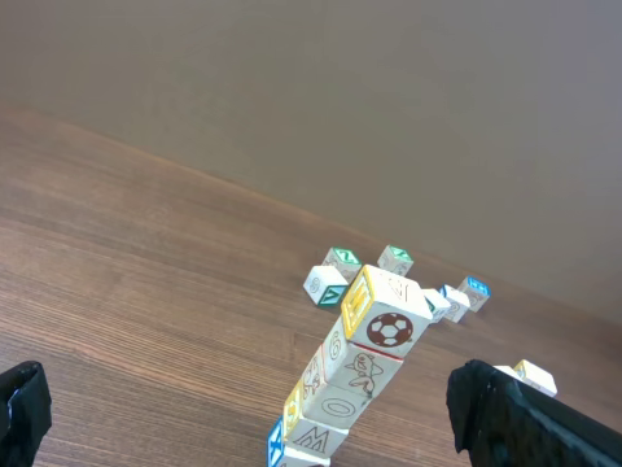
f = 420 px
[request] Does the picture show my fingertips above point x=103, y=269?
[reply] no
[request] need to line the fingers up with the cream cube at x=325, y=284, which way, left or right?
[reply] right
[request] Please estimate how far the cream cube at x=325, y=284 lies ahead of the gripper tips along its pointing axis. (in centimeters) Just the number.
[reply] 29.1
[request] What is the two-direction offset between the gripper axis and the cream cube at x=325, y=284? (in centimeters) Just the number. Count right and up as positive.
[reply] [7.1, -16.1]
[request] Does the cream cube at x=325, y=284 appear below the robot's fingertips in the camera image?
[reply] no
